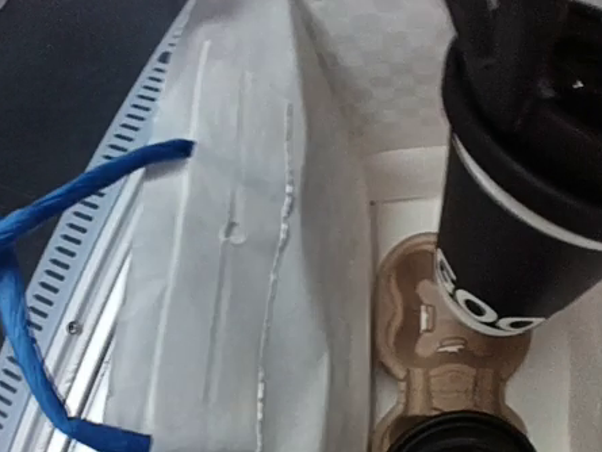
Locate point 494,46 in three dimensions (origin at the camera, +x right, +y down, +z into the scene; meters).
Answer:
(0.042, -0.039, 0.091)

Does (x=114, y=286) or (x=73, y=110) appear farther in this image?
(x=73, y=110)

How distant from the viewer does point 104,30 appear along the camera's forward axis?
1.360 ft

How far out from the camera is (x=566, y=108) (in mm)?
98

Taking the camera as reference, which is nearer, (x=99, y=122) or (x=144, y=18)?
(x=99, y=122)

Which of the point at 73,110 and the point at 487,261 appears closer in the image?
the point at 487,261

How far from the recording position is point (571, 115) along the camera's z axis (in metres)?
0.094

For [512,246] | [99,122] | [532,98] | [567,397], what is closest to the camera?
[532,98]

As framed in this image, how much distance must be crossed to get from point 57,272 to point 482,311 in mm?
303

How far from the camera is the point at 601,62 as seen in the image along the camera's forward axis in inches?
4.14

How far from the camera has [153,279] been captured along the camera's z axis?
0.104 meters

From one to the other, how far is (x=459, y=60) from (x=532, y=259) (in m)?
0.060

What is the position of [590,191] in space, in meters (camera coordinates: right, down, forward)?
(0.070, -0.009, 0.098)

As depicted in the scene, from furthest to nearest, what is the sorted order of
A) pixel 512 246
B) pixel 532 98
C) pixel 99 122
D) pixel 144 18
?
pixel 144 18 → pixel 99 122 → pixel 512 246 → pixel 532 98

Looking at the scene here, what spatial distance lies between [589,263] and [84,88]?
414 millimetres

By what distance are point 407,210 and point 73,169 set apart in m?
0.274

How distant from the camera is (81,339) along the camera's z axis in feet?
1.023

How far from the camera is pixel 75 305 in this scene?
1.053 ft

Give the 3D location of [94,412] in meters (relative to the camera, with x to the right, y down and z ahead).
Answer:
(-0.148, 0.135, 0.297)

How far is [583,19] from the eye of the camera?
11.2 centimetres

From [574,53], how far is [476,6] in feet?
0.140

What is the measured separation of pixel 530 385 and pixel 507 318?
198mm

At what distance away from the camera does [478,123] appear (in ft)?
0.359
